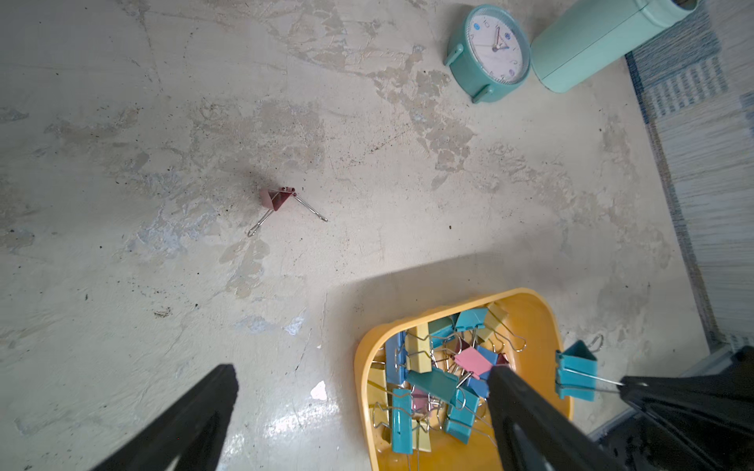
Prompt: In the approach direction, what's the distance between the fingertips and the pink clip near column 469, row 358?
Response: Around 0.148 m to go.

Prompt: The pink clip near column 469, row 358 sideways from the fingers: how far?
Response: Close to 0.123 m to the right.

